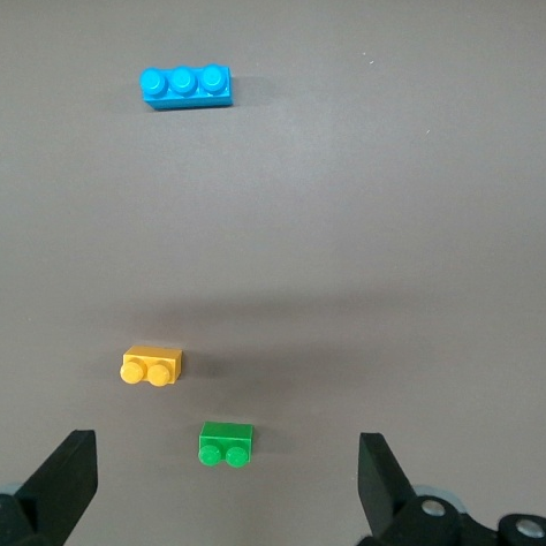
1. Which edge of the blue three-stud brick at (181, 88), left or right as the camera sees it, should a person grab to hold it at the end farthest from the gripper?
left
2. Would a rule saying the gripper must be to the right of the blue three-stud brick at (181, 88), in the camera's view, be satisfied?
yes
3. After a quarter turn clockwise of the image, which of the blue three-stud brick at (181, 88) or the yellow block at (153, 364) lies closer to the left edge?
the yellow block
